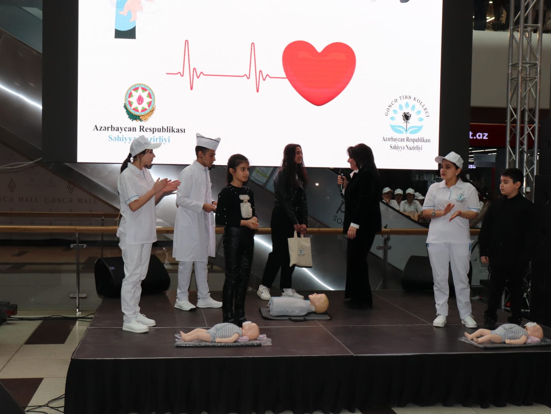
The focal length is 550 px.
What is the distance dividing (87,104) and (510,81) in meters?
4.76

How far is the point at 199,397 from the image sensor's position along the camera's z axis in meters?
3.34

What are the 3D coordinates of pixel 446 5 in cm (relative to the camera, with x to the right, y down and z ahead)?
(206, -242, 667)

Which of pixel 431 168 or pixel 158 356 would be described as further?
pixel 431 168

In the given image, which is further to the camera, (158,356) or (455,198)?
(455,198)

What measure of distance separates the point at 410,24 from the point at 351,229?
301 centimetres

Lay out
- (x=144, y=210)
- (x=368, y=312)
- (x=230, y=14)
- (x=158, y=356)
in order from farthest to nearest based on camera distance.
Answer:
(x=230, y=14) → (x=368, y=312) → (x=144, y=210) → (x=158, y=356)

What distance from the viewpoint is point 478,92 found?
32.9ft

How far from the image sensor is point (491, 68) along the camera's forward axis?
1002 centimetres

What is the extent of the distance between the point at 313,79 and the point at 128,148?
89.0 inches

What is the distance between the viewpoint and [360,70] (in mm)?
6477

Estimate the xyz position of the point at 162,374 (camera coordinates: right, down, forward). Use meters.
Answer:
(-0.69, 1.01, 3.32)

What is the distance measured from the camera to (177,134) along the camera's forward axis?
6.07 meters

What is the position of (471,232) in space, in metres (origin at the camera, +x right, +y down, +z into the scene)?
(2.39, 0.31, 6.73)

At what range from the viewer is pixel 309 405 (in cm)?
345

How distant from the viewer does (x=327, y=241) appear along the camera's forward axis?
6.61m

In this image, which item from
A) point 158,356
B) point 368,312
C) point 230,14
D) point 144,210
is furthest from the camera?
point 230,14

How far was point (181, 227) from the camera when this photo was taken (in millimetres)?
4862

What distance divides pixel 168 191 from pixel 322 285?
9.82 ft

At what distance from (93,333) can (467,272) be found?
301 centimetres

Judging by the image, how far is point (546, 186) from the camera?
5028 mm

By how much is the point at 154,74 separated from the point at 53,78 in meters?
1.07

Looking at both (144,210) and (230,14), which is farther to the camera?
(230,14)
